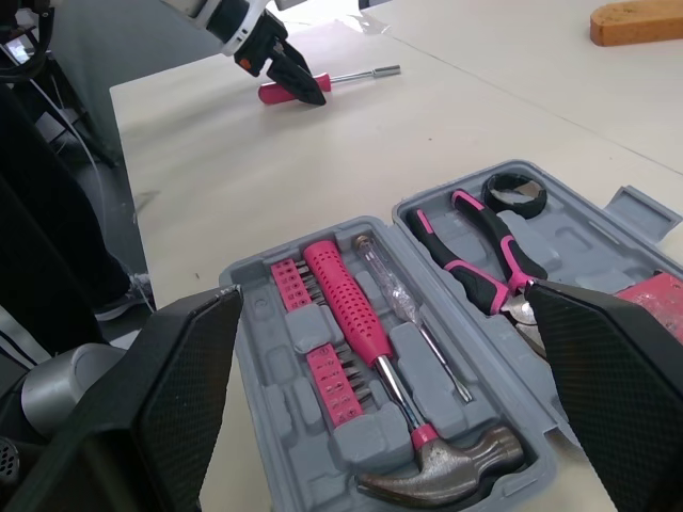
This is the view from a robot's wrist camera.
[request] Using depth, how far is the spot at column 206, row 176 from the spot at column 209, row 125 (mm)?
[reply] 109 mm.
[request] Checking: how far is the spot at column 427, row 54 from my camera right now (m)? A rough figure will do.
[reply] 0.55 m.
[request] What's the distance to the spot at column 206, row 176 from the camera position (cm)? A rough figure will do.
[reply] 41 cm.
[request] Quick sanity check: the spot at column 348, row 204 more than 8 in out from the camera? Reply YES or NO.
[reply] YES.
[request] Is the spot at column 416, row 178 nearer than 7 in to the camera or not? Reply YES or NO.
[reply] NO.
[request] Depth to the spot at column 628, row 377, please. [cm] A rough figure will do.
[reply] 7 cm.
